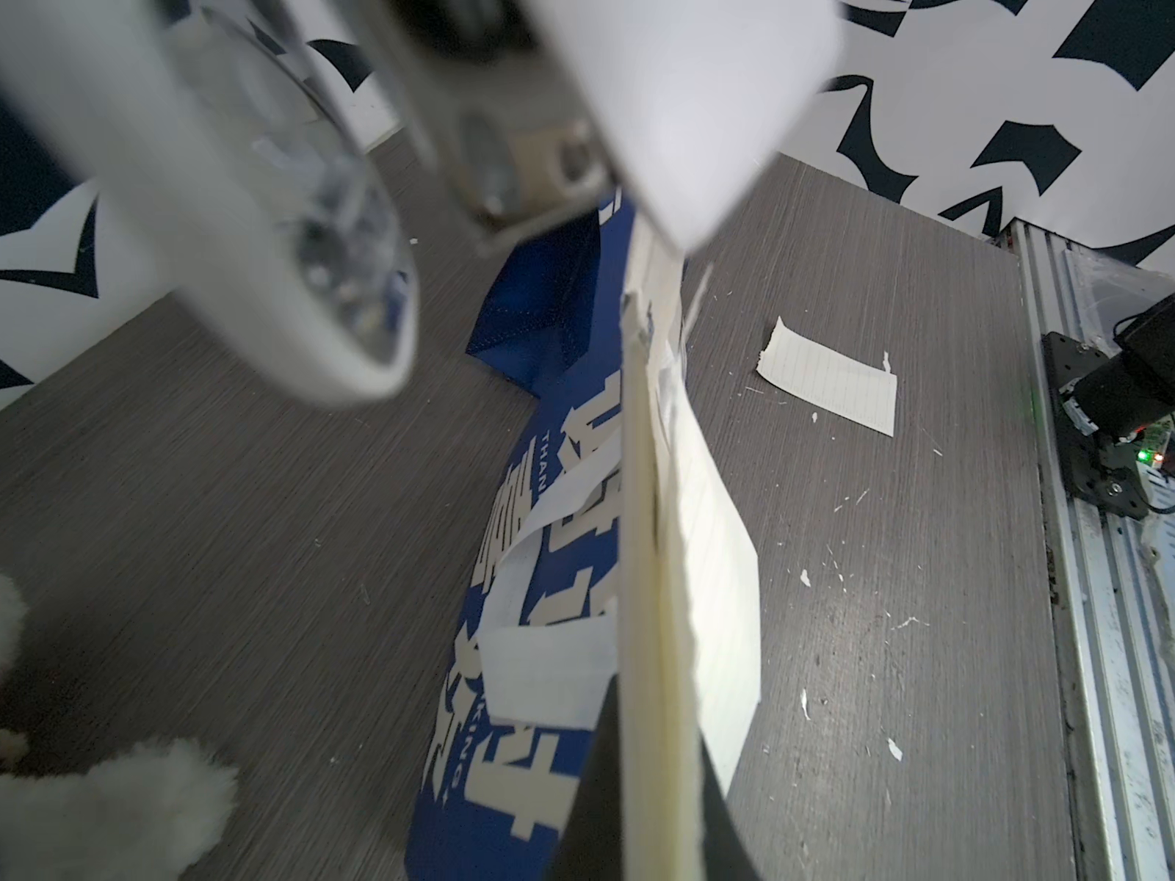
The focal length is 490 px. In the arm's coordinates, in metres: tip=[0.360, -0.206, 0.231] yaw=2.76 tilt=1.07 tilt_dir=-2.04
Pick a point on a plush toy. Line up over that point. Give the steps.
Plush toy: at (132, 818)
Spot straight below the gripper: (579, 752)
Offset right in the picture: about -0.181 m
Offset up in the picture: about -0.022 m
Picture right, in the arm's axes = (cos(yaw), sin(yaw)) = (cos(2.76), sin(2.76)) = (-0.928, 0.372)
Picture up, in the arm's axes = (-sin(yaw), cos(yaw)) = (-0.372, -0.928)
Move = offset right * picture right + offset up * picture up = -0.181 * (-0.928, 0.372) + (-0.022) * (-0.372, -0.928) = (0.176, -0.047) m
New position = tip + move = (0.360, -0.206) + (0.176, -0.047) = (0.536, -0.253) m
Length of the move = sqrt(0.176^2 + (-0.047)^2) = 0.182 m
Already lined up (within 0.02 m)? 0.182 >= 0.02, so no
